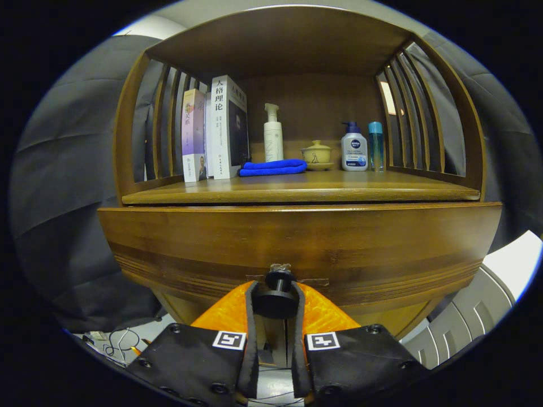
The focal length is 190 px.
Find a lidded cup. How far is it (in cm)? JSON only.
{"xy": [317, 154], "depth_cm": 40.3}
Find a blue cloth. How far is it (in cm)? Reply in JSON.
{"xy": [273, 168], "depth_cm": 36.5}
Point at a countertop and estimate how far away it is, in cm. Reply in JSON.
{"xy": [303, 192], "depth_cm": 17.2}
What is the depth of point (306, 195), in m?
0.171
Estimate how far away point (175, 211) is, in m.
0.157
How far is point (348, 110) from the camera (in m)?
0.432
